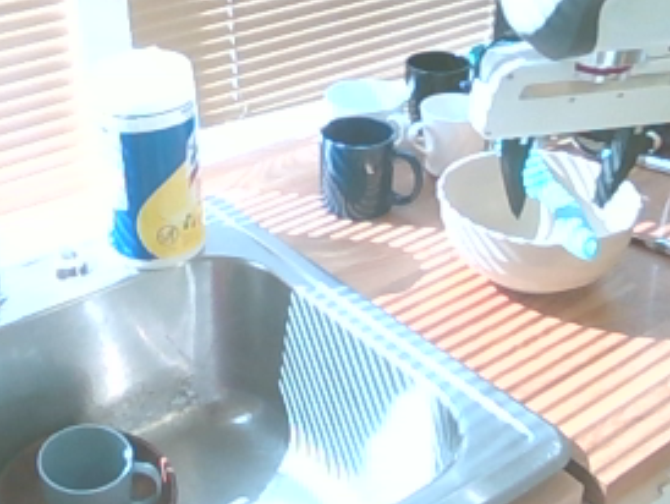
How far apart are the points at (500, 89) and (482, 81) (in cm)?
1.5
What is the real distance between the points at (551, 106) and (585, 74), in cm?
4.0
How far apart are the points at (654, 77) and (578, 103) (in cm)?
6.7
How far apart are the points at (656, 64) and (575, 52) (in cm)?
17.8
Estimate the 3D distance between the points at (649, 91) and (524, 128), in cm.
10.9
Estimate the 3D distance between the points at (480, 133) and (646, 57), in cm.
14.2
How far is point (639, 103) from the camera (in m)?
0.817
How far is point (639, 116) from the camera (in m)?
0.823
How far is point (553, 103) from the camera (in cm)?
80.6
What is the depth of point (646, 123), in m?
0.829
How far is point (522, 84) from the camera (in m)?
0.795
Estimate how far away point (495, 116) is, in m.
0.805
